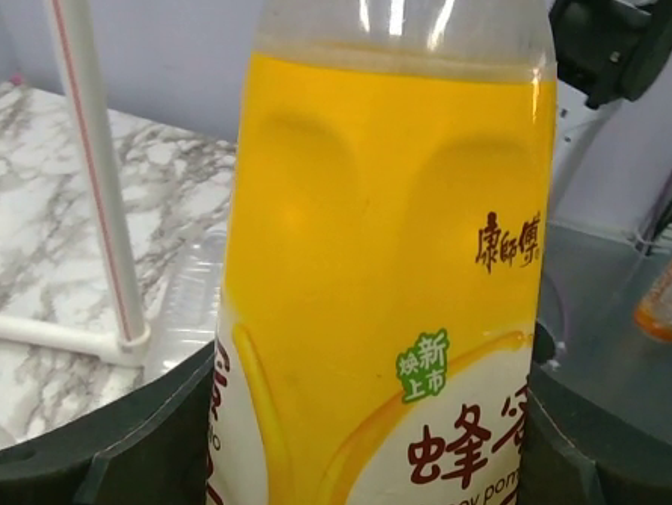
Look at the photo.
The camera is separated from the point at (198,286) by 67.3 cm.
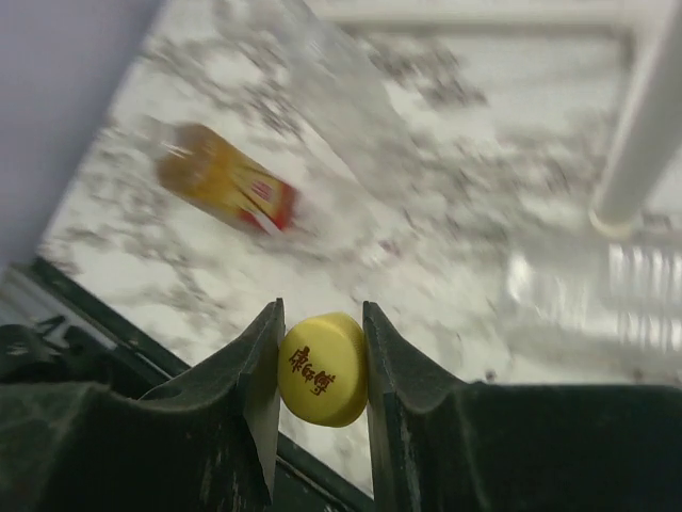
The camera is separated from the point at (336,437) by 38.4 cm.
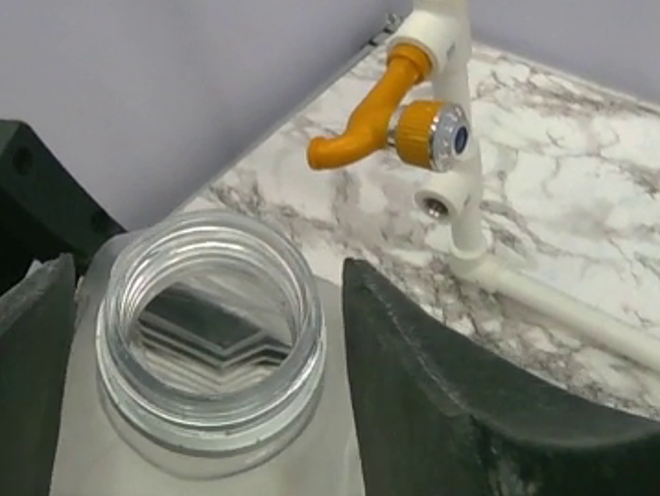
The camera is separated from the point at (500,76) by 85.3 cm.
